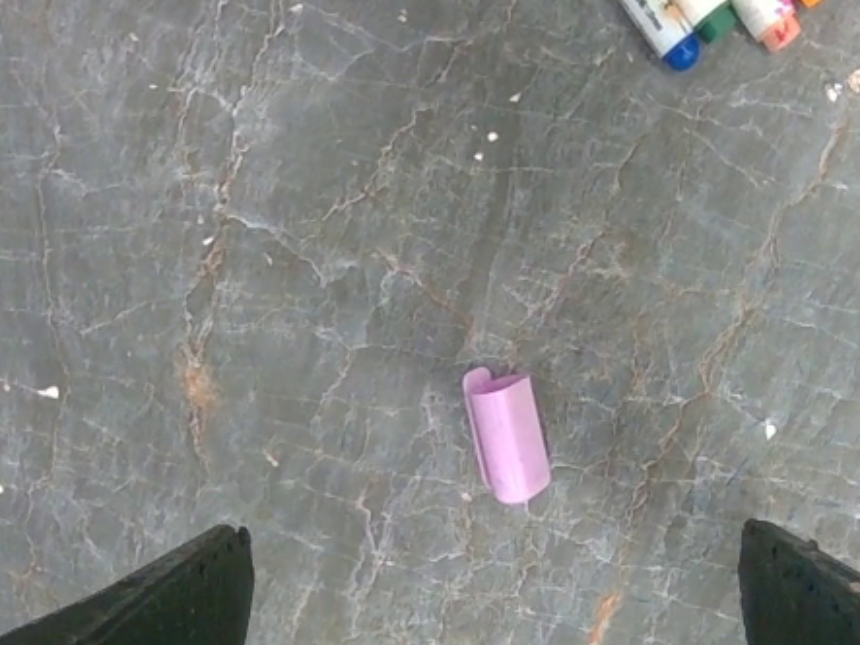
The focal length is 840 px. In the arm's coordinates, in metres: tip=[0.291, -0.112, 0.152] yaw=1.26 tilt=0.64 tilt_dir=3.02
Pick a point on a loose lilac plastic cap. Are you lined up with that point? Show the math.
Loose lilac plastic cap: pixel (505, 434)
Where the gripper would land, going straight down: (553, 381)
Gap right in the picture ≈ -0.014 m
Gap up in the picture ≈ -0.013 m
Picture right, in the arm's axes = (cos(yaw), sin(yaw)) = (cos(1.26), sin(1.26)) = (0.306, 0.952)
Picture up, in the arm's axes = (-sin(yaw), cos(yaw)) = (-0.952, 0.306)
Move = gap right × picture right + gap up × picture up = -0.014 × (0.306, 0.952) + (-0.013) × (-0.952, 0.306) = (0.008, -0.017) m
New position = tip + move = (0.291, -0.112) + (0.008, -0.017) = (0.299, -0.129) m
Distance to move = √(0.008² + (-0.017)²) = 0.019 m
Lined up (within 0.02 m)? 0.019 < 0.02, so yes
